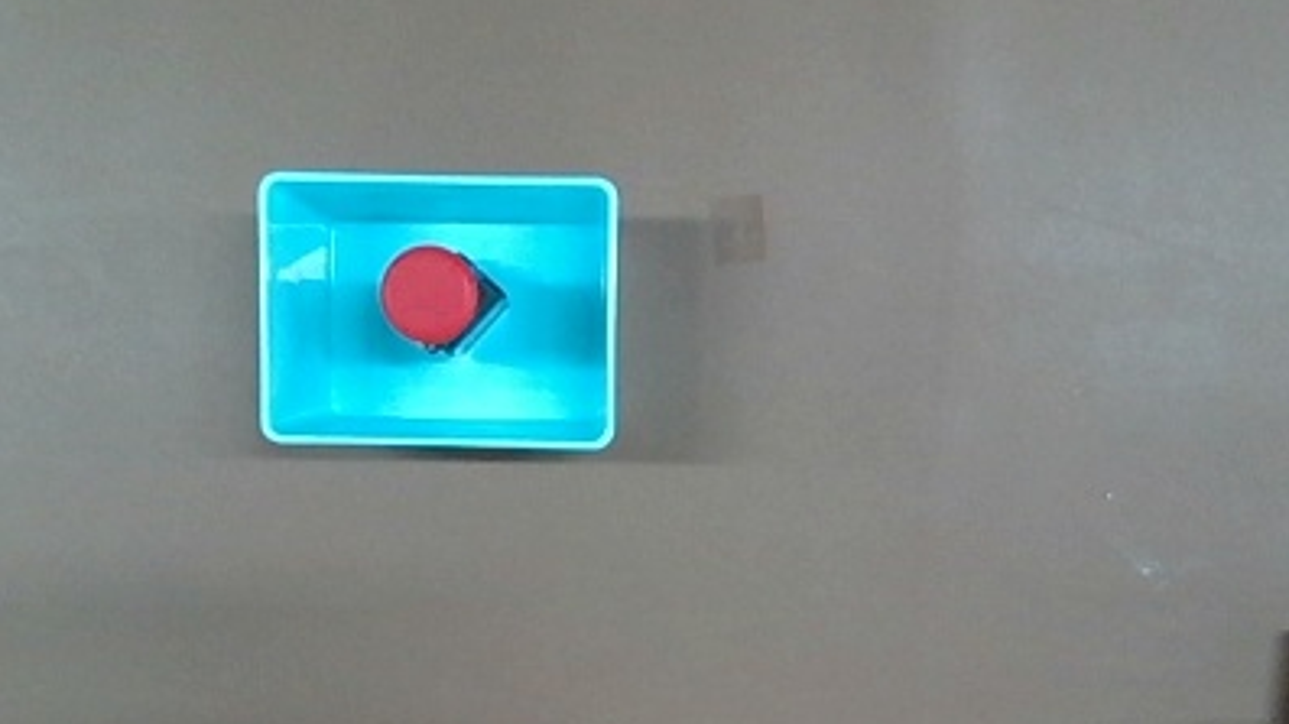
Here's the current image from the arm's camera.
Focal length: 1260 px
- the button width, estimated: 4.2cm
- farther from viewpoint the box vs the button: The box
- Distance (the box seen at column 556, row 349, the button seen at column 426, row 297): 9.1cm
